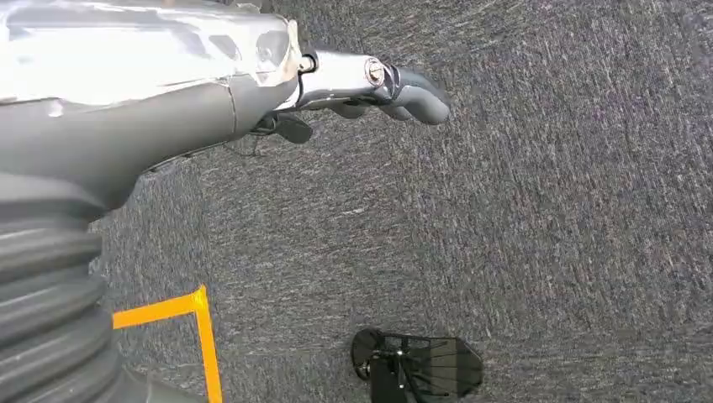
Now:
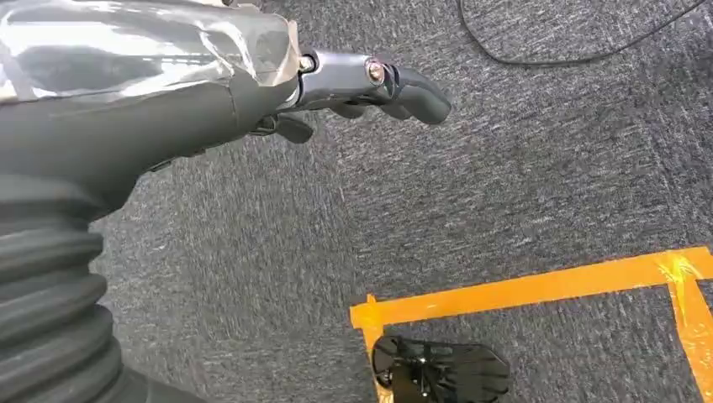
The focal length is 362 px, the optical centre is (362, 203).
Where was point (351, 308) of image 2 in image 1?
hidden
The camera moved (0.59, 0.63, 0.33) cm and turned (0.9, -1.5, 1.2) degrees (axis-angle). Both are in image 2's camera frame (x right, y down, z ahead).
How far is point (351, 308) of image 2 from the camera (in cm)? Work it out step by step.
Match in image 1: hidden, so can't triangulate
Estimated depth ≈ 61.8 cm
